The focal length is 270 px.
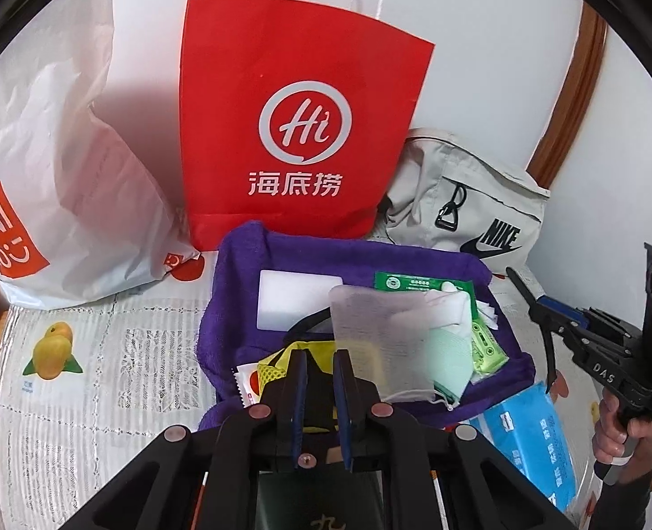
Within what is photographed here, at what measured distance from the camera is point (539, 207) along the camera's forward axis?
0.379 meters

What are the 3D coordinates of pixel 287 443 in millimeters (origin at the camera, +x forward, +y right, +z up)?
(62, -10, -48)

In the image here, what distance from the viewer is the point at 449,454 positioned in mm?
57

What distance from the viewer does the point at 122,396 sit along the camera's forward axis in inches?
6.37

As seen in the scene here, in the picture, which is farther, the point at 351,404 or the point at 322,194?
the point at 322,194

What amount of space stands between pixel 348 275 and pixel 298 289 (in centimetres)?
8.6

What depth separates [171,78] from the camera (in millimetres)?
225

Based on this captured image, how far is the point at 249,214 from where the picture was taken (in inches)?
11.00

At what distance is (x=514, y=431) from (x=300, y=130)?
32.9 cm

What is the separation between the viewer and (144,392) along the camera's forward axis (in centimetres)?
17.2

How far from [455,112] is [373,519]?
0.528 metres

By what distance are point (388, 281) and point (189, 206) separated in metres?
0.239

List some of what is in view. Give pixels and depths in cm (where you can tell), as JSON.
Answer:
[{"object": "white Miniso bag", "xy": [55, 179]}, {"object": "purple towel", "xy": [234, 300], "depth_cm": 23.4}, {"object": "red paper bag", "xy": [296, 126], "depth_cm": 22.3}, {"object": "grey Nike bag", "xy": [470, 211], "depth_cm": 32.7}, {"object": "blue tissue pack", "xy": [532, 438]}, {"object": "dark box", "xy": [318, 514], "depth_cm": 10.1}]

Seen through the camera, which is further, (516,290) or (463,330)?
(516,290)

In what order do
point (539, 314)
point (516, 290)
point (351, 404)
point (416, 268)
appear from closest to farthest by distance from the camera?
1. point (351, 404)
2. point (539, 314)
3. point (416, 268)
4. point (516, 290)

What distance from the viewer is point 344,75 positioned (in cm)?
19.7

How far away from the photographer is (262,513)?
96mm

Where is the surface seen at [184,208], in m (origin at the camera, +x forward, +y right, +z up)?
(0.283, -0.162, 0.068)
